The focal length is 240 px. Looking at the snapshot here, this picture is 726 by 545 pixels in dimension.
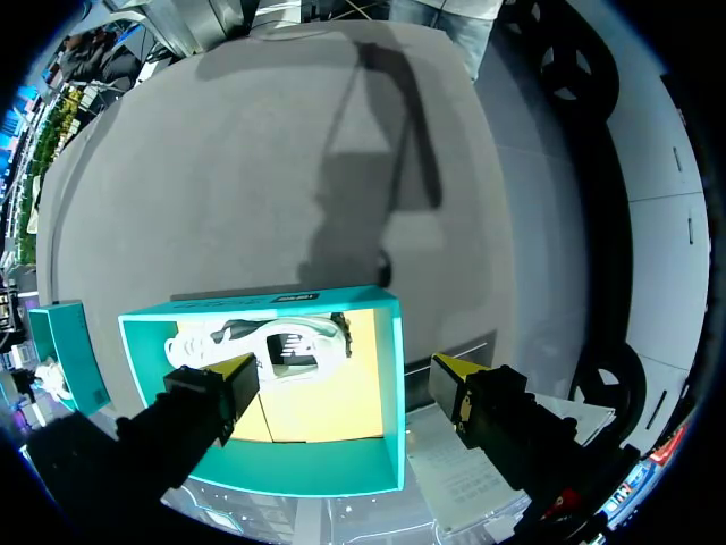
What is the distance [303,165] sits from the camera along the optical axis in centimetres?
34.8

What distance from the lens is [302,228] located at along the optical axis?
0.353 meters

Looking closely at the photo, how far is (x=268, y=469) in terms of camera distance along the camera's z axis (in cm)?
28.6

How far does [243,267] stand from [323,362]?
0.204 m

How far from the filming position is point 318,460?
1.038ft

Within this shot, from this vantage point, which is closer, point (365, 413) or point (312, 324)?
point (312, 324)

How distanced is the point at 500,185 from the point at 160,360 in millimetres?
680

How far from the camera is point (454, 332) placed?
379 millimetres

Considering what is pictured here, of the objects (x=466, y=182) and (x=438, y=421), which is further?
(x=466, y=182)

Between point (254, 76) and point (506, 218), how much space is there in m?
0.566

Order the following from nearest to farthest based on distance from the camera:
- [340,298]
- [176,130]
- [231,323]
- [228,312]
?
[228,312], [340,298], [231,323], [176,130]

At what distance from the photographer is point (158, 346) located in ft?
0.925

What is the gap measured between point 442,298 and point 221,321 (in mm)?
343

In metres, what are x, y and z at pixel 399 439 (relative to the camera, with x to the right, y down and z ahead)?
(0.054, 0.203, 0.235)

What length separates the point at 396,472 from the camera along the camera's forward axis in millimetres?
252

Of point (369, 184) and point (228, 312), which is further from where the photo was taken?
point (369, 184)

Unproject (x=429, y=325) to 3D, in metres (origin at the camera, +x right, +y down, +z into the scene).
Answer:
(0.121, 0.088, 0.374)

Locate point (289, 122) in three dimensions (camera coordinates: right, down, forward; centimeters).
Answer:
(-11.1, -25.4, 34.2)

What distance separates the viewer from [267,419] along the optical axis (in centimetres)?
35.7

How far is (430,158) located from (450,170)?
1.64 inches

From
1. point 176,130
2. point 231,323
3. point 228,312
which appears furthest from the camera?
point 176,130

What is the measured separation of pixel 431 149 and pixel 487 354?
1.272 feet

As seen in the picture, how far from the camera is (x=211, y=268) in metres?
0.345
